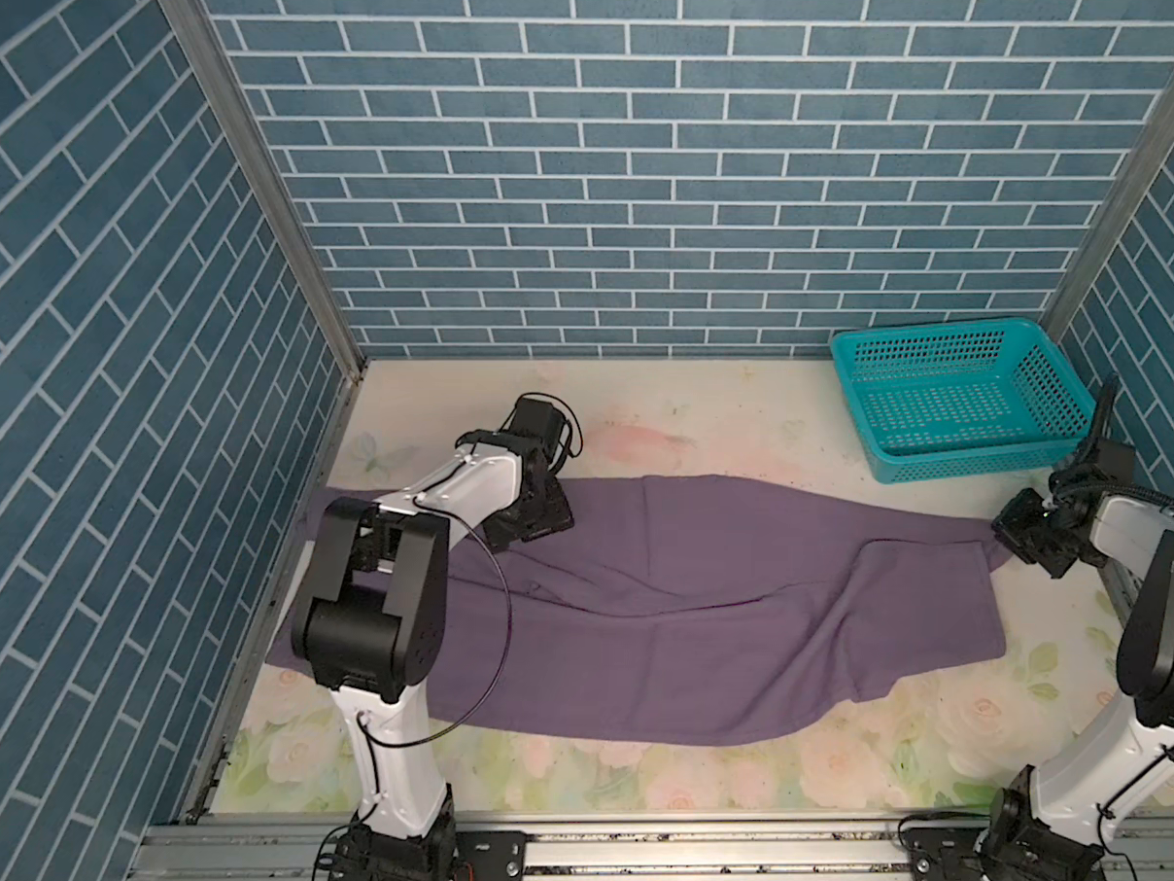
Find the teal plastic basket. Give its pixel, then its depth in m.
(922, 400), 1.188 m
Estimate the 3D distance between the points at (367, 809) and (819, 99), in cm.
92.8
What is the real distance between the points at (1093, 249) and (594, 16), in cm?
79.2
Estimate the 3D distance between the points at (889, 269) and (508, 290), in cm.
61.0
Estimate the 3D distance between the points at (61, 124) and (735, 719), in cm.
92.0
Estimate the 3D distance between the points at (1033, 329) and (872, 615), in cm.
56.4
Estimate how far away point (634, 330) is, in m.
1.23
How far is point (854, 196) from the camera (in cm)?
103.1
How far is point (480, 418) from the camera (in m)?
1.15
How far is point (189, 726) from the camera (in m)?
0.85
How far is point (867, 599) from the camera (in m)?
0.94
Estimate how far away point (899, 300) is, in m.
1.17
